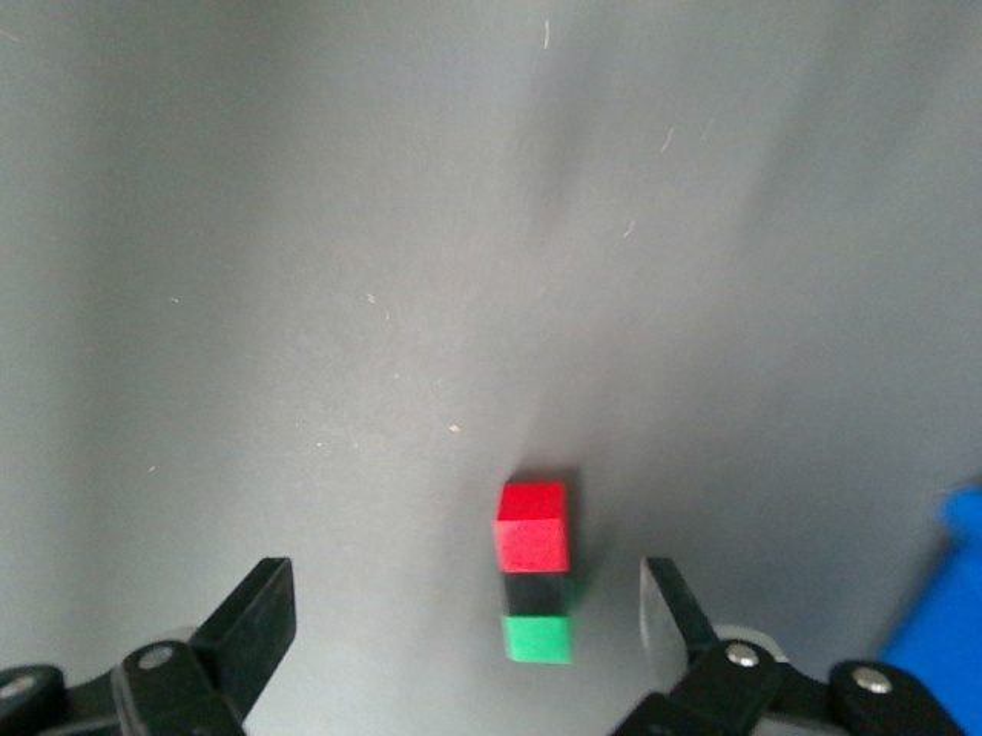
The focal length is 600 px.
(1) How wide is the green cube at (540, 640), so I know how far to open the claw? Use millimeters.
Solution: 37mm
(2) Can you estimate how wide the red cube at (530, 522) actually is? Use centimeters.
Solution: 3.7cm
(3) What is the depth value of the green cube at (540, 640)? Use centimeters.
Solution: 33.7cm
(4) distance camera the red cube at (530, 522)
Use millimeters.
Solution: 304mm
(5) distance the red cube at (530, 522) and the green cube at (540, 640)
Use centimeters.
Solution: 8.3cm
